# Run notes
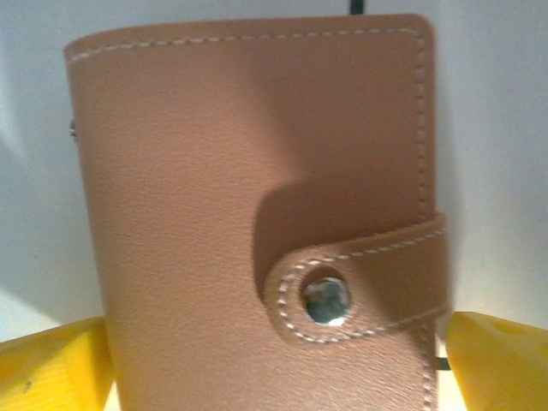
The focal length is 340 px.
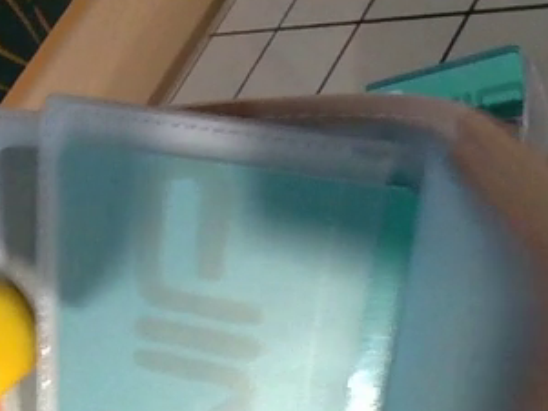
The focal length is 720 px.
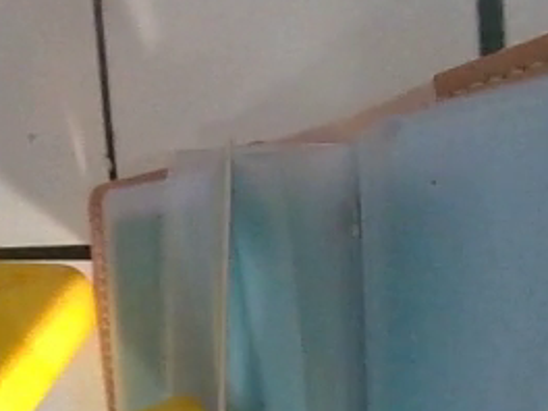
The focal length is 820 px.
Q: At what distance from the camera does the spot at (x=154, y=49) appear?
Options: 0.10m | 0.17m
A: 0.17m
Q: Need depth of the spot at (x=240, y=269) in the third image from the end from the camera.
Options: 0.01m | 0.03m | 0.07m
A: 0.07m
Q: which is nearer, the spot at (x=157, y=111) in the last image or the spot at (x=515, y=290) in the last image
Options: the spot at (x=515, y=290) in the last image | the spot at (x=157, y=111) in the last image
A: the spot at (x=515, y=290) in the last image
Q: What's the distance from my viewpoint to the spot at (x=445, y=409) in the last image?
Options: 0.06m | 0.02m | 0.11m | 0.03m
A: 0.11m
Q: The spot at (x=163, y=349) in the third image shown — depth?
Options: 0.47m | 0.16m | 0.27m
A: 0.16m
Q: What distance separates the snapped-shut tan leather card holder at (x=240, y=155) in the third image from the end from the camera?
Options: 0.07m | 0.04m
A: 0.07m
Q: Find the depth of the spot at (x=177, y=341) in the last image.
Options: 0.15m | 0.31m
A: 0.15m
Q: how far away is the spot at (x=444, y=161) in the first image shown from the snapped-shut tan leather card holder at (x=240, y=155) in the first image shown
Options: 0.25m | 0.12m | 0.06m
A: 0.06m
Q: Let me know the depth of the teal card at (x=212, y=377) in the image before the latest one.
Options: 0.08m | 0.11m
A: 0.11m
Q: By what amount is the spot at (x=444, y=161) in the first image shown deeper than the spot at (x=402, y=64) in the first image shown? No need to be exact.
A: 0.02m
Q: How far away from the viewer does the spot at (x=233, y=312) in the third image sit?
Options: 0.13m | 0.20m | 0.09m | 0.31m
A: 0.13m
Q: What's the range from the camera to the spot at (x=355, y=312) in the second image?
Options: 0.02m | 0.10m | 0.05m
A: 0.10m
